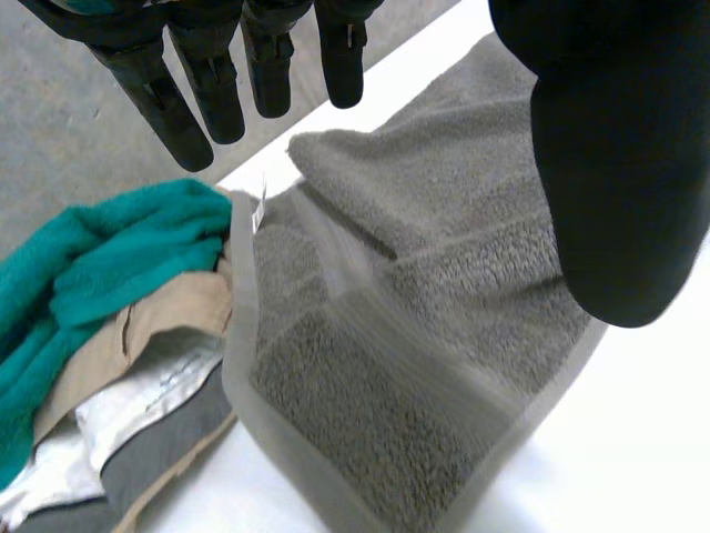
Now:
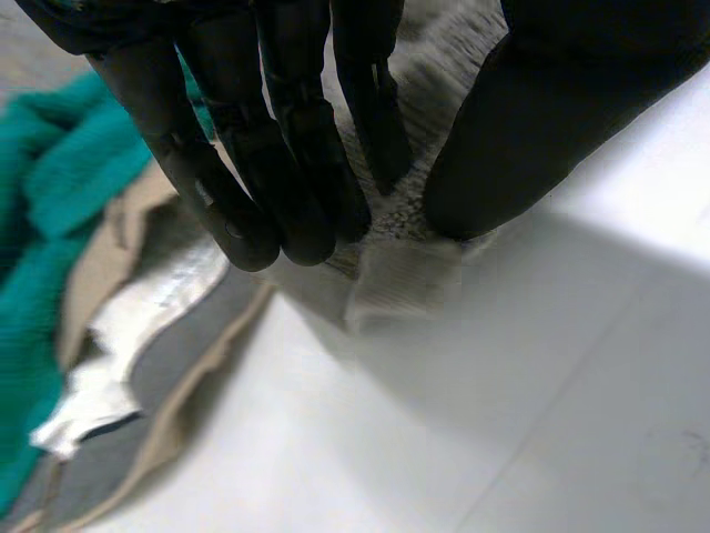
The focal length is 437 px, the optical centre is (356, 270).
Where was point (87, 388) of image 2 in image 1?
[51, 463]
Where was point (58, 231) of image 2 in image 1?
[71, 323]
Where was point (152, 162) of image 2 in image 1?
[165, 285]
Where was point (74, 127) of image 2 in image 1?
[110, 238]
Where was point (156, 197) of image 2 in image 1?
[165, 322]
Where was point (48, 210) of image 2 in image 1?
[69, 305]
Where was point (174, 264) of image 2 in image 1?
[163, 372]
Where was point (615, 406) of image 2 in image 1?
out of view
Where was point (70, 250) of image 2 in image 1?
[76, 340]
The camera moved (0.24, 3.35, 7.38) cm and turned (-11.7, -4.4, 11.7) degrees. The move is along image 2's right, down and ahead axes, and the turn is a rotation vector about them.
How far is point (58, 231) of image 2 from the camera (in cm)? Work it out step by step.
In image 1: (71, 323)
Lens distortion: small
With the camera's turn undone = (71, 323) rotated by (11.7, 4.4, -11.7) degrees = (127, 284)
Shift in x = 127 - 58 = 69 px
Pixels from centre = 127 - 356 = -229 px
Depth = (focal length * move right - pixels from centre * move ahead) / shift = (437 * 0.24 - (-229) * 7.38) / 69 = (104.88 - (-1690.02)) / 69 = 1794.9 / 69 = 26.0 cm
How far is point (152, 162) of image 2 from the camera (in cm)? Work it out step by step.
In image 1: (165, 285)
Lens distortion: small
With the camera's turn undone = (165, 285) rotated by (11.7, 4.4, -11.7) degrees = (201, 231)
Shift in y = 231 - 162 = 69 px
Pixels from centre = 231 - 270 = -39 px
Depth = (focal length * move down - pixels from centre * move ahead) / shift = (437 * 3.35 - (-39) * 7.38) / 69 = (1463.95 - (-287.82)) / 69 = 1751.77 / 69 = 25.4 cm
